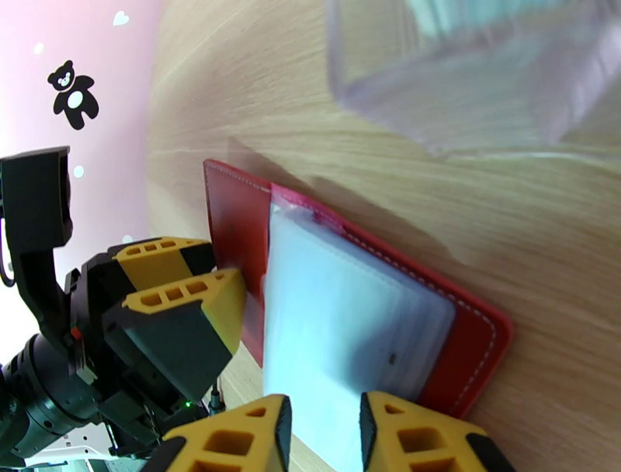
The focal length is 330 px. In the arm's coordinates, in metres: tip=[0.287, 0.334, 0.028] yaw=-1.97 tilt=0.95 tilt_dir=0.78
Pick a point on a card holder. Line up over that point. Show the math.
Card holder: at (240, 197)
Spot straight below the gripper: (359, 390)
Gap right in the image ≈ -0.077 m
Gap up in the image ≈ 0.061 m
Image right, in the arm's axes = (cos(yaw), sin(yaw)) = (cos(-1.97), sin(-1.97)) = (-0.389, -0.921)
Image up, in the arm's axes = (-sin(yaw), cos(yaw)) = (0.921, -0.389)
Move = gap right · image right + gap up · image up = -0.077 · (-0.389, -0.921) + 0.061 · (0.921, -0.389) = (0.086, 0.047) m
New position = tip + move = (0.287, 0.334) + (0.086, 0.047) = (0.373, 0.381) m
Length of the move = √(0.086² + 0.047²) = 0.098 m
Lined up before moving (within 0.02 m)? 0.098 ≥ 0.02, so no
